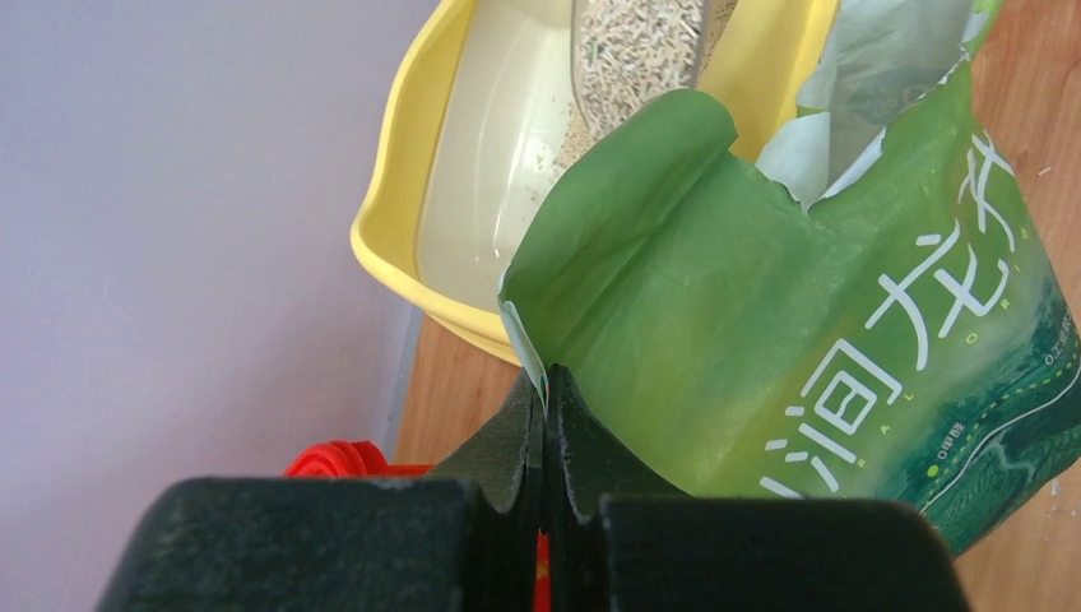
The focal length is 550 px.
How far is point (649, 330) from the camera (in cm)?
15.7
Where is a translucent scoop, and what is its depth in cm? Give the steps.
Position in the image: (636, 37)
Opposite edges: (571, 69), (699, 69)
Size in the image = 699 - 571 = 128 px
Real size ≈ 4.7 cm
Distance = focal length * real size / size in the image = 550 * 4.7 / 128 = 20.2 cm
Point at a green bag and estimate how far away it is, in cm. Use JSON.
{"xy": [816, 349], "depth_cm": 16.1}
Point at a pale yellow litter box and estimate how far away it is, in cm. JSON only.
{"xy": [478, 105], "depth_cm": 47.4}
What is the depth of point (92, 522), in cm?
40.5
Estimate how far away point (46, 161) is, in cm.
34.4
